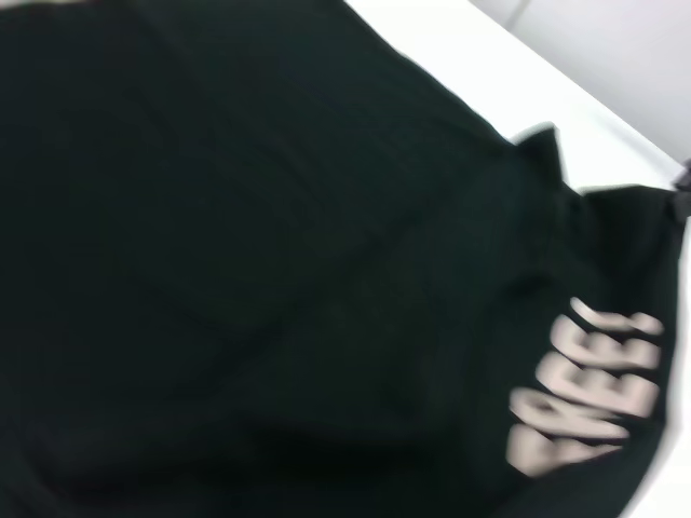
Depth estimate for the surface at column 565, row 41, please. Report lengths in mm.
About 840 millimeters.
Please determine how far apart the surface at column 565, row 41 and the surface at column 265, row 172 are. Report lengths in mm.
591 millimeters
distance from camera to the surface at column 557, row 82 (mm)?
The depth is 799 millimeters.
